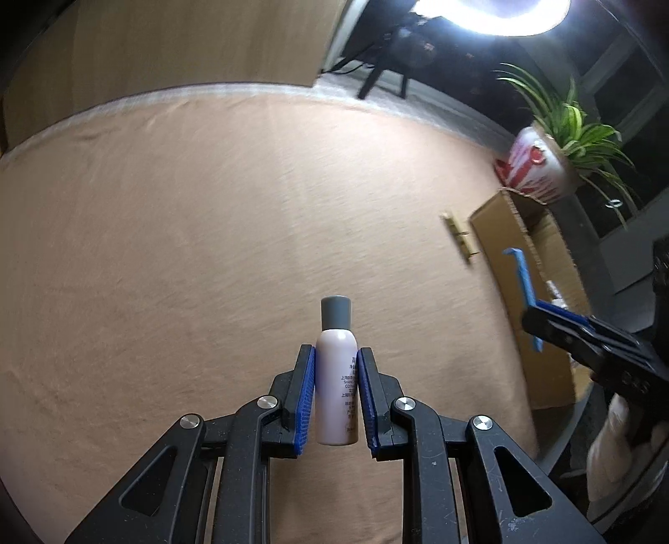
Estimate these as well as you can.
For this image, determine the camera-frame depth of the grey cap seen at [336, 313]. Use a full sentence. In camera coordinates, the grey cap seen at [336, 313] has a depth of 12.3cm.
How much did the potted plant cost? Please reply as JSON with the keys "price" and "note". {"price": null, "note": "The photo can't show what the plant cost, so I can't tell."}
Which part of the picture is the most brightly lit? The glowing light at the top right
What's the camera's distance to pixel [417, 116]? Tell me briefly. Pixel [417, 116] lies at roughly 40.6cm from the camera.
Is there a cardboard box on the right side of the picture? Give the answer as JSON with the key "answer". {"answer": "yes"}
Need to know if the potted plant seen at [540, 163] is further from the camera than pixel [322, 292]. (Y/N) Y.
